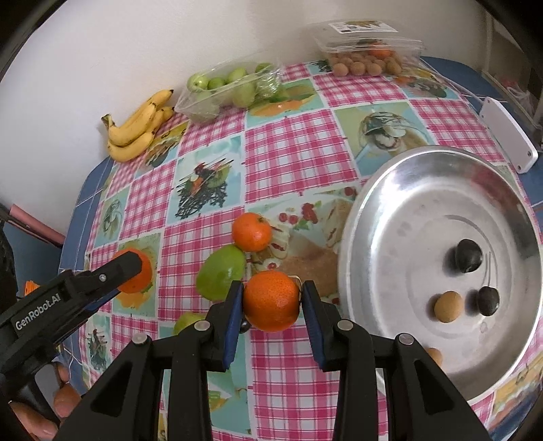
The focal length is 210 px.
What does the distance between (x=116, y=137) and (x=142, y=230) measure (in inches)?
10.89

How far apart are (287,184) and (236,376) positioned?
0.652ft

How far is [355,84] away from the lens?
0.240 m

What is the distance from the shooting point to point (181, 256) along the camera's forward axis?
22.7cm

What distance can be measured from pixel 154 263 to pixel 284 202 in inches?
7.17

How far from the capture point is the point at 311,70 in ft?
0.958

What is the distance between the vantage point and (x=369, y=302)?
14.3 centimetres

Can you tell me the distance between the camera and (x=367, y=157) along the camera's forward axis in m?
0.194

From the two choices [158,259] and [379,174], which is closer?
[379,174]

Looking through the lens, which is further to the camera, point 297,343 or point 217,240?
point 217,240

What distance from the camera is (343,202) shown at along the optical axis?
186 mm

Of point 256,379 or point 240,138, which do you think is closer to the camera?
point 256,379

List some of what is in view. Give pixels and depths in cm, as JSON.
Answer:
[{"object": "silver tray", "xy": [407, 210], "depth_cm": 16.0}, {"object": "green fruit", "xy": [222, 271], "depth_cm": 16.9}]

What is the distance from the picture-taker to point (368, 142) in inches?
7.86

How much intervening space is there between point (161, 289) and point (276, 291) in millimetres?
182

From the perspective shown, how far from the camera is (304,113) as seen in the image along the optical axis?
243mm

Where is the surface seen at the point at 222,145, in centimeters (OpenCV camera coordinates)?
(-6.8, -12.6, 27.2)

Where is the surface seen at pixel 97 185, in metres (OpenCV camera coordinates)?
(-0.503, -0.139, 0.437)
